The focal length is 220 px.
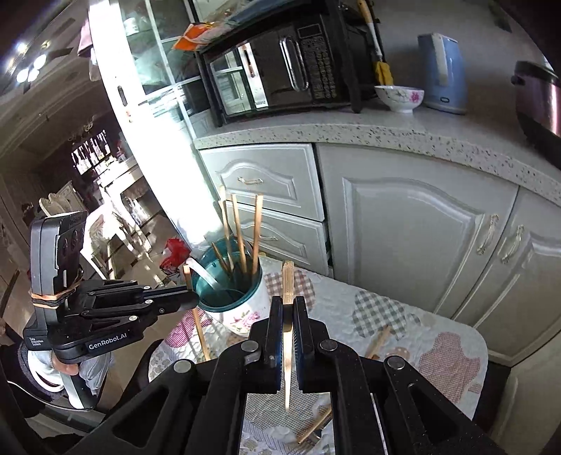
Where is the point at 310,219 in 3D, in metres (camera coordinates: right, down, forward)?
(0.076, -0.081, 0.590)

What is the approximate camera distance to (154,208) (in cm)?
237.8

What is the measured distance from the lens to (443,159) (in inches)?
10.76

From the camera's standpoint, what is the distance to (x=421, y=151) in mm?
284

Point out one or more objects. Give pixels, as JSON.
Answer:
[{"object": "purple cooker", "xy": [540, 102]}, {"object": "fork", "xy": [317, 434]}]

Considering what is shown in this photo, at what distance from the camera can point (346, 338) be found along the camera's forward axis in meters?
0.327

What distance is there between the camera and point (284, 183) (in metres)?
0.553

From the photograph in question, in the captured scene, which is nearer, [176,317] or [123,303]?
[123,303]

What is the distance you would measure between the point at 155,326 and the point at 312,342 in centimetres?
135.8

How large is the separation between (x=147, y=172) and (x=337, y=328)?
0.720 m

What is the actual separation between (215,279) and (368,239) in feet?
1.273

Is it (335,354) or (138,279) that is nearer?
(335,354)

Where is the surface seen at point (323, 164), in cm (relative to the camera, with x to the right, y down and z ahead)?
(9.2, -19.3, 46.2)

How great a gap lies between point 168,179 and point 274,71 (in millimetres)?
505

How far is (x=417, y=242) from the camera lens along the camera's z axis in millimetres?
434

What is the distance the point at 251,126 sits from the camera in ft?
1.697

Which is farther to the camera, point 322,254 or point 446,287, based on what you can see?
point 322,254

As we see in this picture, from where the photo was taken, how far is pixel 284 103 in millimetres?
491
